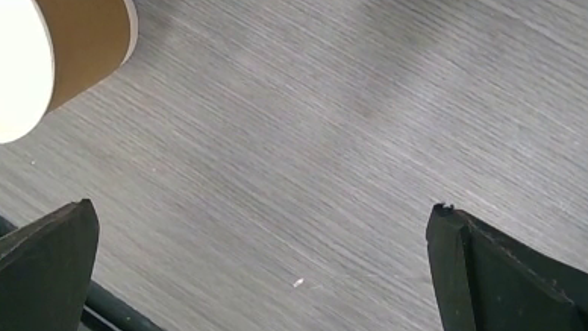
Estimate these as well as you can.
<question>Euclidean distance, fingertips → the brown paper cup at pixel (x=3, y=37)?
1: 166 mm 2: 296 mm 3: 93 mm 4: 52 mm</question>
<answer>1</answer>
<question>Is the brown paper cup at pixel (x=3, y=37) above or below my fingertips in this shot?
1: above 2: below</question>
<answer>1</answer>
